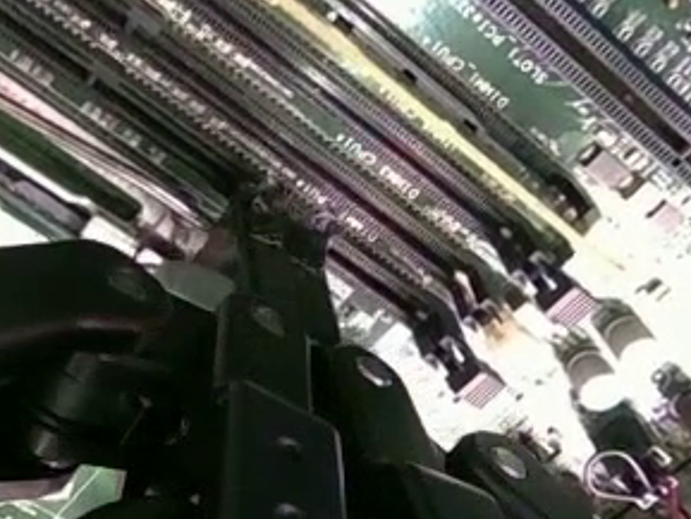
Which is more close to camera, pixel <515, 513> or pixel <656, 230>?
pixel <515, 513>

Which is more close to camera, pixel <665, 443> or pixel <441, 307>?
pixel <441, 307>

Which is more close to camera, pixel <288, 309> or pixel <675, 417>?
pixel <288, 309>

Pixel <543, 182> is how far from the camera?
0.161 meters

